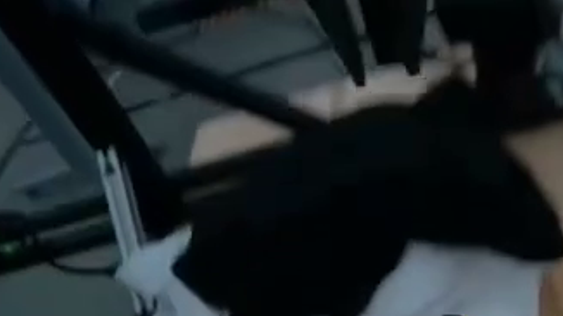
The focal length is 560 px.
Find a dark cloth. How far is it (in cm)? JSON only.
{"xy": [392, 180], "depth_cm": 35.6}
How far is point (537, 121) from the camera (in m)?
0.51
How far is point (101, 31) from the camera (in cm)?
43.7
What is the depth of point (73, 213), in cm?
64.4
